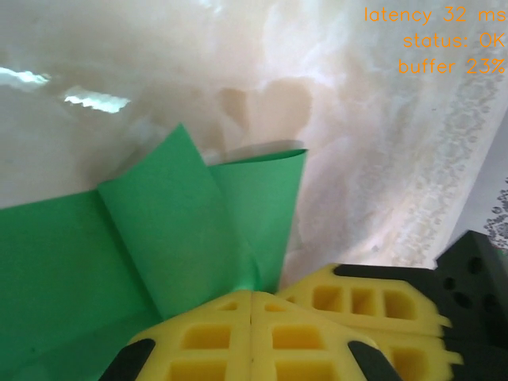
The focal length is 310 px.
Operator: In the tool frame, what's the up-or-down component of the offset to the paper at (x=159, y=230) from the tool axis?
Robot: Up by 35 mm.
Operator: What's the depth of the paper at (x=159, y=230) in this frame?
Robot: Around 68 mm.
